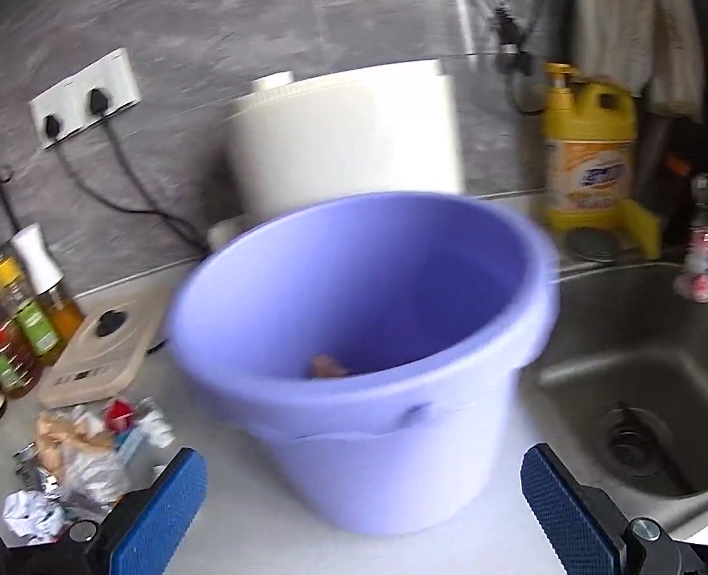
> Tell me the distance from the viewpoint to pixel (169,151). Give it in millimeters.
484 mm or so.
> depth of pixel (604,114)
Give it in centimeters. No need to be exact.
Around 42 cm.
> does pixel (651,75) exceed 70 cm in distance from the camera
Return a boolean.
False
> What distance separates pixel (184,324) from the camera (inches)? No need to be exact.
7 in.
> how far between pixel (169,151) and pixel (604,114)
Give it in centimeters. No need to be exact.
Around 58 cm, point to point.
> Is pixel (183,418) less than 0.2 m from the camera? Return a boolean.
False
